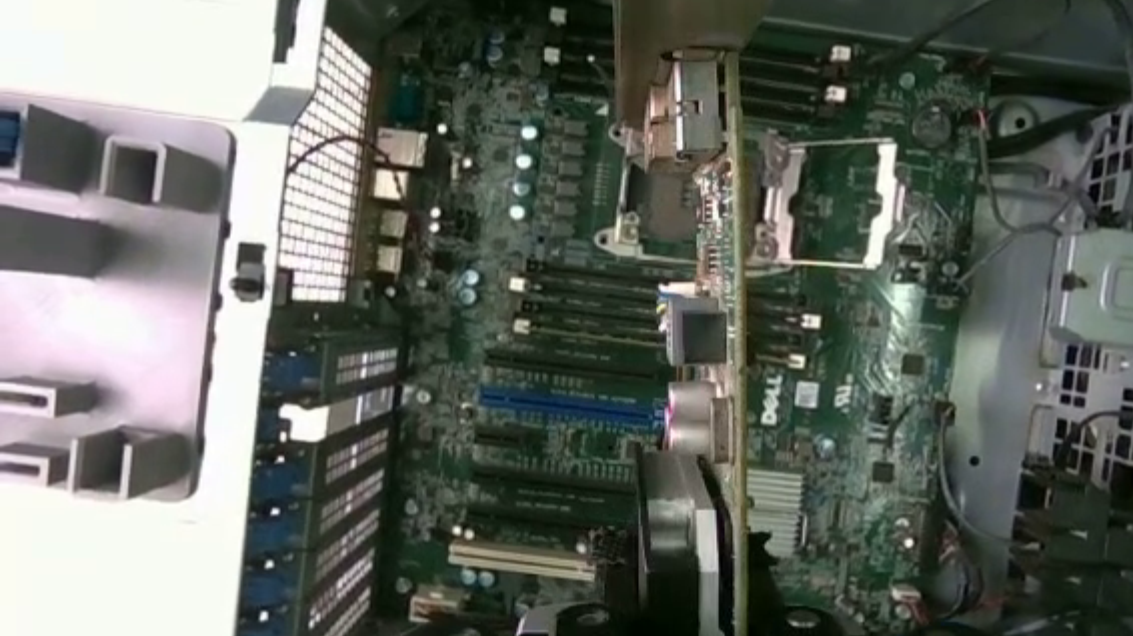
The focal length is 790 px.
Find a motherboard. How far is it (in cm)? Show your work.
Location: (549, 243)
Edge pixels: (399, 306), (957, 321)
Span in the image = √((957 − 399)² + (321 − 306)²) = 558 px
True span ≈ 29.3 cm
Distance from the camera = focal length × true span / span in the image = 790 × 29.3 / 558 = 41.5 cm
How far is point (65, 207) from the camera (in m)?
0.423
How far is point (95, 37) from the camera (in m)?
0.427
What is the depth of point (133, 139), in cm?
42.2
